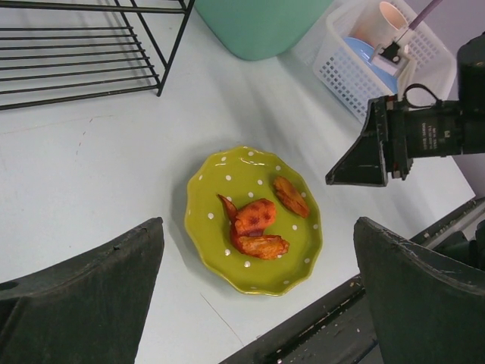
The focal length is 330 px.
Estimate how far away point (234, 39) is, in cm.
51.4
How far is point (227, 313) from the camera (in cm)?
36.7
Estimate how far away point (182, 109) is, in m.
0.45
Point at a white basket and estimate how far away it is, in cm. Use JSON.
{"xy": [347, 76], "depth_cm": 57.3}
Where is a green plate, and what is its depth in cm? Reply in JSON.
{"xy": [238, 172], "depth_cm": 44.2}
